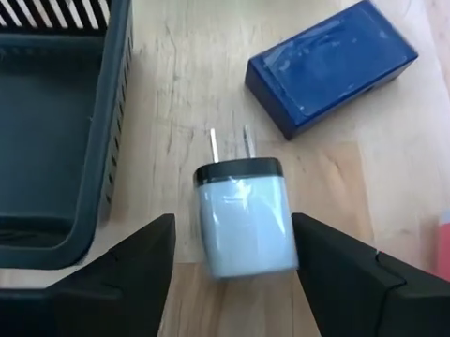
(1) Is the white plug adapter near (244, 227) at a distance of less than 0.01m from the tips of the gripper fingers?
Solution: nope
